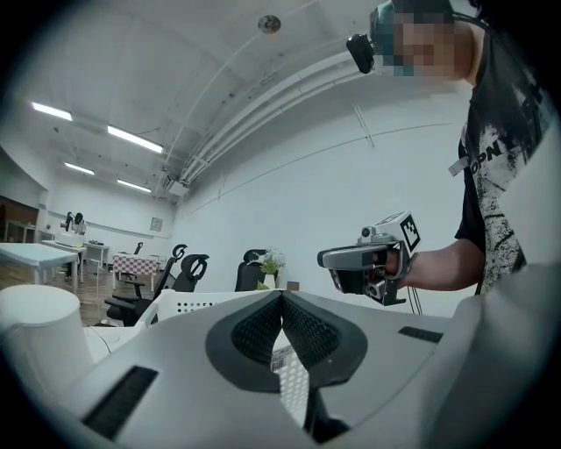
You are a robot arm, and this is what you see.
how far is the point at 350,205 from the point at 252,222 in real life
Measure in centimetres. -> about 116.2 cm
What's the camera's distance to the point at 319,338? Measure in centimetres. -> about 5.9 cm
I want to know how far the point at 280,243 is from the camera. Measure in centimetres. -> about 138.9 cm
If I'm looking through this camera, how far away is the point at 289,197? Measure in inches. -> about 55.9 in
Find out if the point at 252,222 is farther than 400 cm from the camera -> no
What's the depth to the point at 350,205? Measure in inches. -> about 40.6 in
